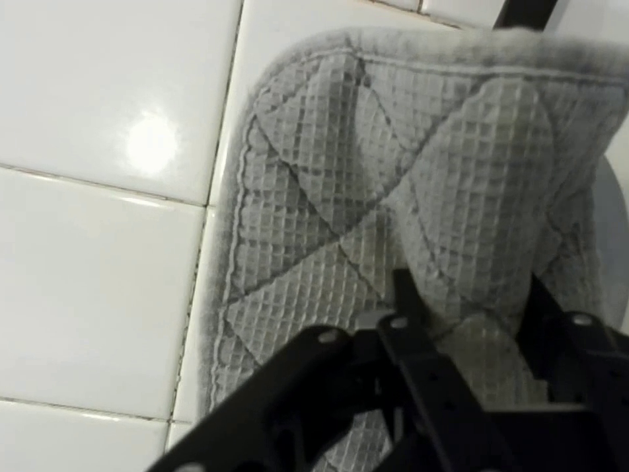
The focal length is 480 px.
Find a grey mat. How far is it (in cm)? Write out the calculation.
Position in the image: (355, 212)
Opposite edges: (217, 221), (596, 223)
Size in pixels = sqrt((596 - 217)^2 + (223 - 221)^2) = 379 px
Physical size: about 12.2 cm
Distance = focal length * physical size / size in pixels = 480 * 12.2 / 379 = 15.5 cm
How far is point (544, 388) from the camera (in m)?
0.145
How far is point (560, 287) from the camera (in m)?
0.152
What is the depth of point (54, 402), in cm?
24.0
